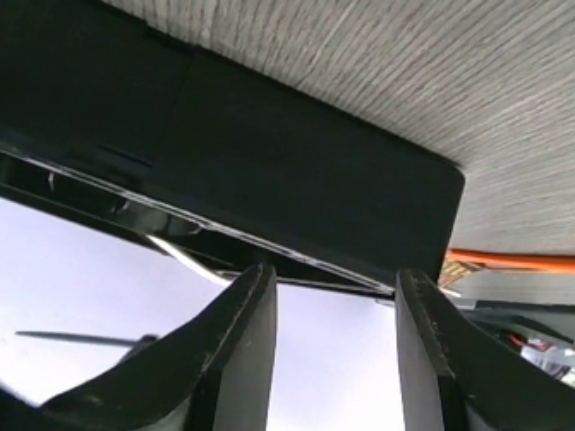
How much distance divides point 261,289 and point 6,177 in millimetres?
356

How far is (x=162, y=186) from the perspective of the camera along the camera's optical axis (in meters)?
0.204

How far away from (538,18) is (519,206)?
147 mm

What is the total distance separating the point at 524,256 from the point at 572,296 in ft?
0.311

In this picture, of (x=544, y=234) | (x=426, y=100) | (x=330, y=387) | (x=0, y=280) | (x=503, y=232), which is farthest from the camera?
(x=330, y=387)

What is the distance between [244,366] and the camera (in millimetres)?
103

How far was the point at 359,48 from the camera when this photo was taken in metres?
0.176

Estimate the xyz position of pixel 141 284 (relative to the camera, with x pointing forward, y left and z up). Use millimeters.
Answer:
(949, 198, -94)

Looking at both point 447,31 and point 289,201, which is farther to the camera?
point 289,201

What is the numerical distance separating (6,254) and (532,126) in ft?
2.817

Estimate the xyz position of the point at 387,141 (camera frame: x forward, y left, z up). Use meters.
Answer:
(0.231, -0.035, 0.026)

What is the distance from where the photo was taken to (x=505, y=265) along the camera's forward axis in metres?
0.380

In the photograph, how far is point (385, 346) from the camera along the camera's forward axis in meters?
1.010

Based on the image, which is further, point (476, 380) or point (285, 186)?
point (285, 186)

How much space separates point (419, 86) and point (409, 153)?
1.97 inches

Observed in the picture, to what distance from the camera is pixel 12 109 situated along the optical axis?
0.193 m

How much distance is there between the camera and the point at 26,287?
3.023 feet

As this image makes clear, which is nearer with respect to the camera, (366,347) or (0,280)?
(0,280)

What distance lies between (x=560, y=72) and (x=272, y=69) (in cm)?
9.3

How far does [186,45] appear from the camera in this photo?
21.3 centimetres

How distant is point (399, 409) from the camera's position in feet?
3.309

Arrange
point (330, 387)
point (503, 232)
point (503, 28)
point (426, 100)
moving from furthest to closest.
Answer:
point (330, 387)
point (503, 232)
point (426, 100)
point (503, 28)

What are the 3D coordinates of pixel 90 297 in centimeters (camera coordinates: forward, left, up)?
(93.6, 26.4, -11.0)
